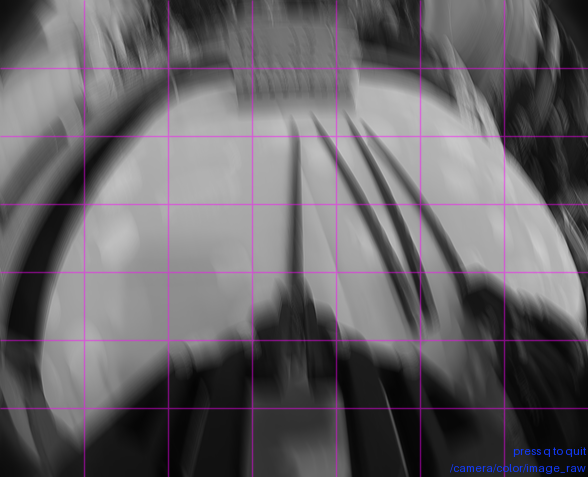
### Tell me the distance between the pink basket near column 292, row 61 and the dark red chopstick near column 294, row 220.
241 mm

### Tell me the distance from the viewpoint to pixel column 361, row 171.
197 mm

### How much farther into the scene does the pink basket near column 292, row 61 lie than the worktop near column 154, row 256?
96 mm

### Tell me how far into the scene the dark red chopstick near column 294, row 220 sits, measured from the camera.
163 mm

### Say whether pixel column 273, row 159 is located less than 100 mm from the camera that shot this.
no

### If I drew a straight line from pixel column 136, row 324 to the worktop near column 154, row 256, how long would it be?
53 mm

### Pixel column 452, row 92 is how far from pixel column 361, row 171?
977 mm

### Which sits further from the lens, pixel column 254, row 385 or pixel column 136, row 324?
pixel column 136, row 324

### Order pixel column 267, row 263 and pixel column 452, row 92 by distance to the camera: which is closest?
pixel column 267, row 263

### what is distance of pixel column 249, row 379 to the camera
62 mm

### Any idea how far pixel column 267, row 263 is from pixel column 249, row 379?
87 mm

